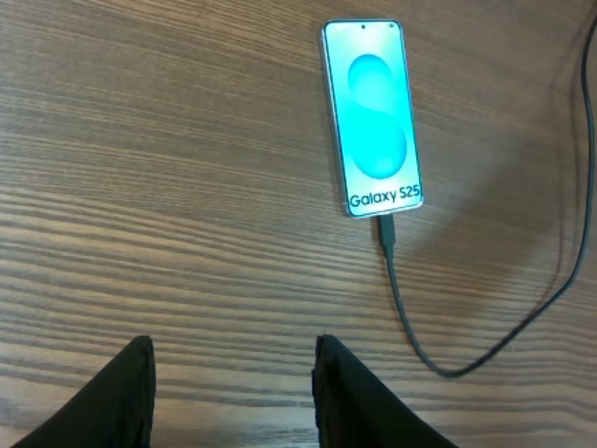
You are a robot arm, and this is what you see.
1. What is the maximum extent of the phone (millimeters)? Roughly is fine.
145 mm
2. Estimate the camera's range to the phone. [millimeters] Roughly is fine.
330 mm
